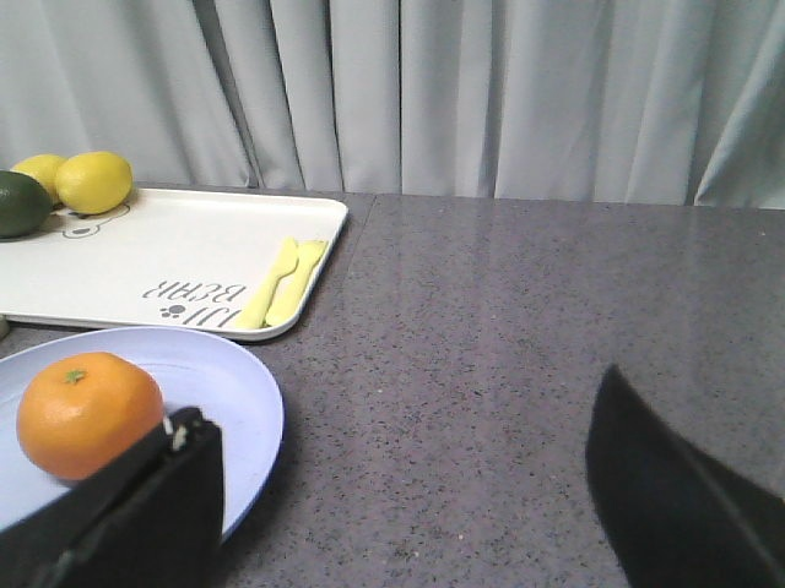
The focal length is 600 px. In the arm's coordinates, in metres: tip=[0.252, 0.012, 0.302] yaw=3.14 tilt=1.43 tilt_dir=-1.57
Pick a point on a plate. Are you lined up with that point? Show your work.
Plate: pixel (202, 370)
Spot straight below the gripper: below the picture
Error right in the picture ≈ -0.139 m
Error up in the picture ≈ 0.252 m
Picture right, in the arm's axes = (cos(yaw), sin(yaw)) = (cos(3.14), sin(3.14)) = (-1.000, 0.002)
Picture up, in the arm's axes = (-sin(yaw), cos(yaw)) = (-0.002, -1.000)
Move = error right · picture right + error up · picture up = -0.139 · (-1.000, 0.002) + 0.252 · (-0.002, -1.000) = (0.138, -0.252) m
Target = tip + move = (0.252, 0.012) + (0.138, -0.252) = (0.390, -0.240) m
Distance to move = √(0.138² + (-0.252)²) = 0.287 m
Lined up (within 0.02 m)? 0.287 ≥ 0.02, so no
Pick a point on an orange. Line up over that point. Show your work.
Orange: pixel (88, 404)
Spot straight below the gripper: below the picture
Error right in the picture ≈ -0.169 m
Error up in the picture ≈ 0.167 m
Picture right, in the arm's axes = (cos(yaw), sin(yaw)) = (cos(3.14), sin(3.14)) = (-1.000, 0.002)
Picture up, in the arm's axes = (-sin(yaw), cos(yaw)) = (-0.002, -1.000)
Move = error right · picture right + error up · picture up = -0.169 · (-1.000, 0.002) + 0.167 · (-0.002, -1.000) = (0.169, -0.167) m
Target = tip + move = (0.252, 0.012) + (0.169, -0.167) = (0.421, -0.155) m
Distance to move = √(0.169² + (-0.167)²) = 0.238 m
Lined up before moving (within 0.02 m)? 0.238 ≥ 0.02, so no
